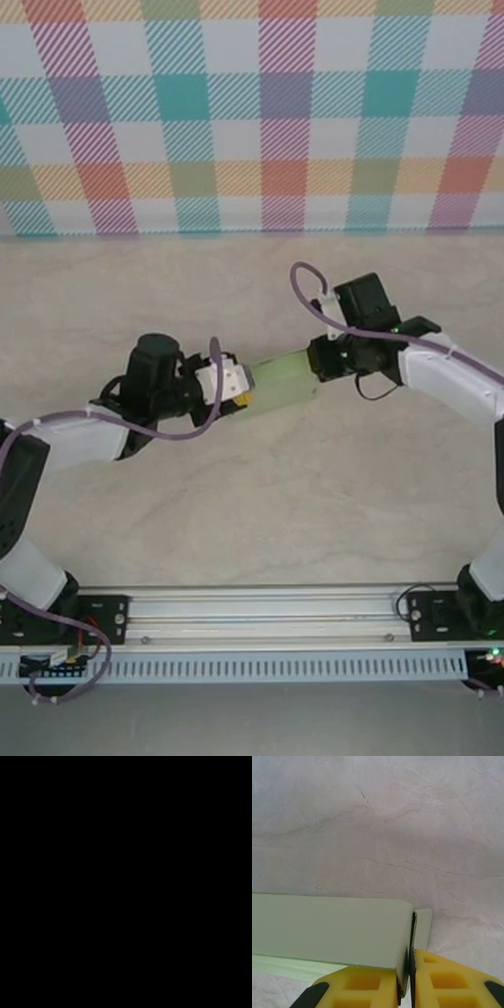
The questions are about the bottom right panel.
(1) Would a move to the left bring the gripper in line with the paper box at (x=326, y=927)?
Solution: Yep
